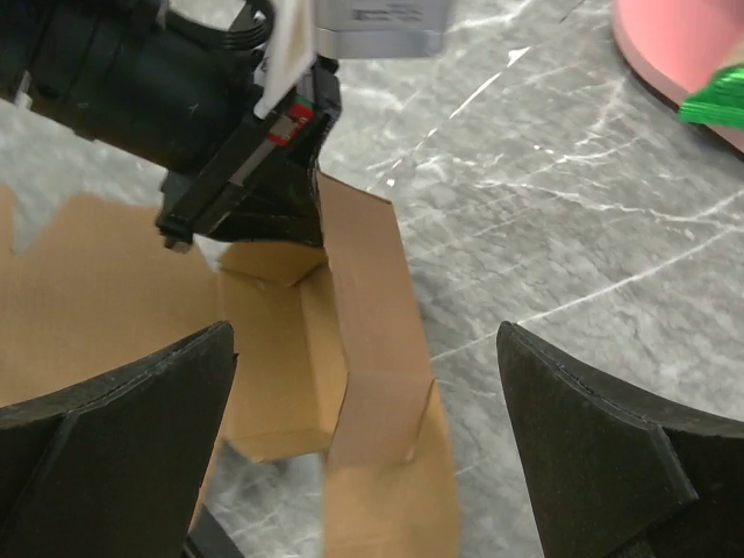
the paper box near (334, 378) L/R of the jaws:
left
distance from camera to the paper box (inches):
12
